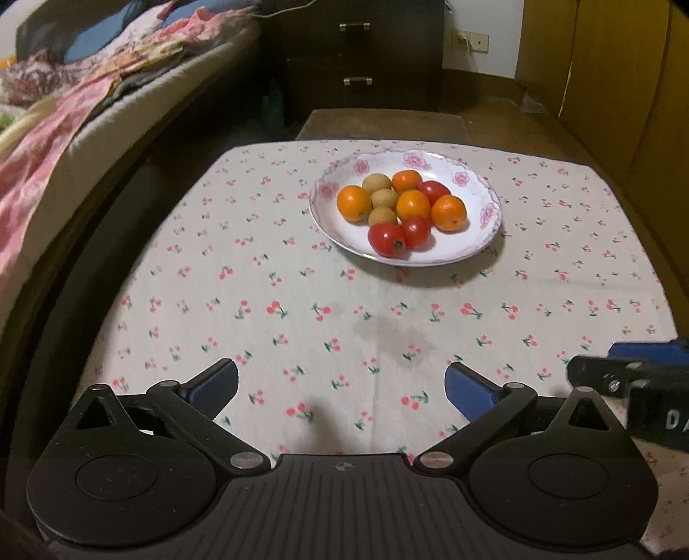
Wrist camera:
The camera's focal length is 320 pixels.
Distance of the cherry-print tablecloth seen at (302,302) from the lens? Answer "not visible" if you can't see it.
Measured from the camera, the cherry-print tablecloth seen at (302,302) is 10.7 inches away.
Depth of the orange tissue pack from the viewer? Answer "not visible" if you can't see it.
not visible
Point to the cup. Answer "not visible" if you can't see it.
not visible
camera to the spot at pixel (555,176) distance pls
The spot at pixel (555,176) appears at a camera distance of 14.2 inches.
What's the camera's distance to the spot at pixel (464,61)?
In this image, the depth of the spot at pixel (464,61) is roughly 43.8 inches.
